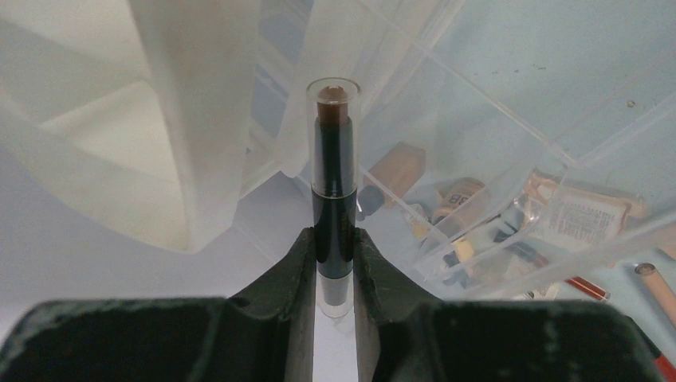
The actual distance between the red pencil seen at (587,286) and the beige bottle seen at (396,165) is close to 20.4cm.
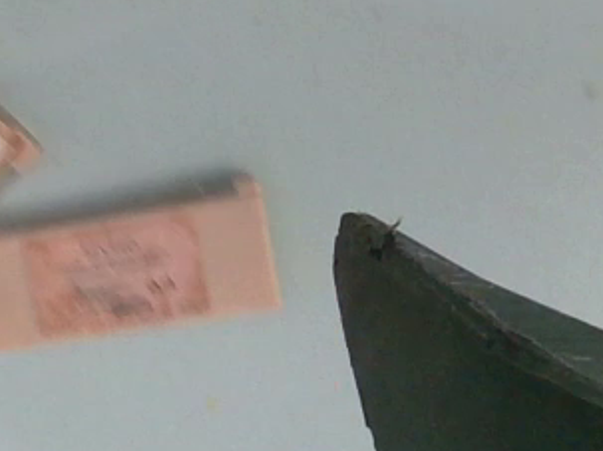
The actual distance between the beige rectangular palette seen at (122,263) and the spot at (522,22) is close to 15.8cm.
